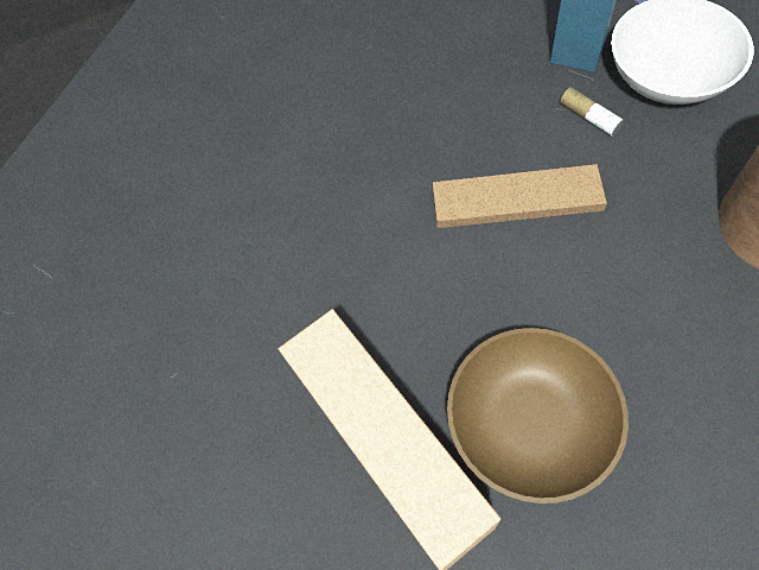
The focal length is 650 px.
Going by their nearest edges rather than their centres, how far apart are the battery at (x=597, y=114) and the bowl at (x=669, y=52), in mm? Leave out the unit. 23
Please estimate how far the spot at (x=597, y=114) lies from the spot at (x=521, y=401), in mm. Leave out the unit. 235
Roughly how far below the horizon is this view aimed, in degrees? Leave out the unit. 64
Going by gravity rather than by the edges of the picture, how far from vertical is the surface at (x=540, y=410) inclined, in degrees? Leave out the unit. 90
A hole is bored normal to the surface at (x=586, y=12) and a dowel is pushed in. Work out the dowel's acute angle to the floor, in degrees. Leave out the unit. 0
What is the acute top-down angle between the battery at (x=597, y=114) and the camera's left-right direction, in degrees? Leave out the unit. 46
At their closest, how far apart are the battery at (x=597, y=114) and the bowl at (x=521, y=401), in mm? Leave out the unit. 181
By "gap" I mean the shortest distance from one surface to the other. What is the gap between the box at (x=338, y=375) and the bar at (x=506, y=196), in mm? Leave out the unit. 111
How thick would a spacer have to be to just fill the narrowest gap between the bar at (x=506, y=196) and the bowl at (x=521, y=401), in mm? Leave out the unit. 98
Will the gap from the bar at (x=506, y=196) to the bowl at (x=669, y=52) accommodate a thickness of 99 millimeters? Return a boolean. false
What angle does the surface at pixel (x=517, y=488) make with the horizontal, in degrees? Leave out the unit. 56
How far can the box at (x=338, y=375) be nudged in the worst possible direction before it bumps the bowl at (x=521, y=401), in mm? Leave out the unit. 8
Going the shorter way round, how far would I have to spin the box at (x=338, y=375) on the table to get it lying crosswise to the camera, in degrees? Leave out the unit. 53
